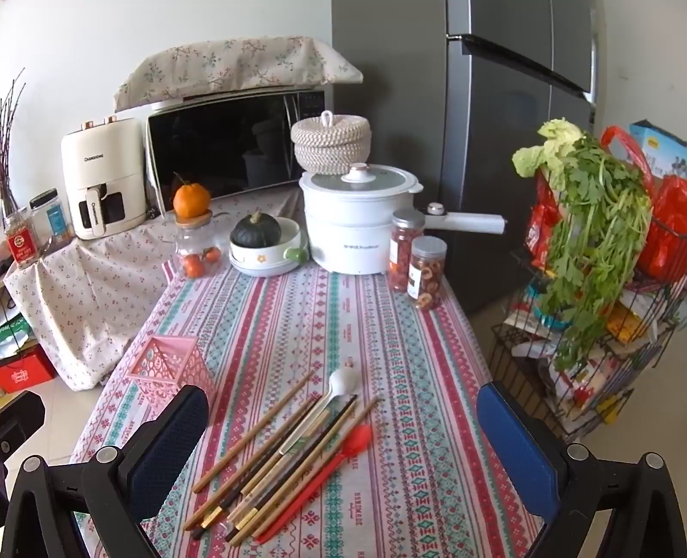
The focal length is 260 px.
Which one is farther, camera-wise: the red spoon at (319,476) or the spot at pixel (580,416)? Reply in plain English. Between the red spoon at (319,476) and the spot at pixel (580,416), the object deeper in the scene is the spot at pixel (580,416).
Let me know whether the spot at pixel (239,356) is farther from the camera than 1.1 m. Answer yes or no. No
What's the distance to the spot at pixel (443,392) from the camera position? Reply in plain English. From the lens, the spot at pixel (443,392) is about 40.3 cm away.
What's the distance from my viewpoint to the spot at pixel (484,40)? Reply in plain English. From the lens, the spot at pixel (484,40) is about 50.1 cm away.
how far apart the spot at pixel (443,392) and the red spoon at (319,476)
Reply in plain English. The actual distance between the spot at pixel (443,392) and the red spoon at (319,476) is close to 20.0 cm.
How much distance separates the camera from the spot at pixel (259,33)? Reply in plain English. The range from the camera to the spot at pixel (259,33) is 78.7 cm.
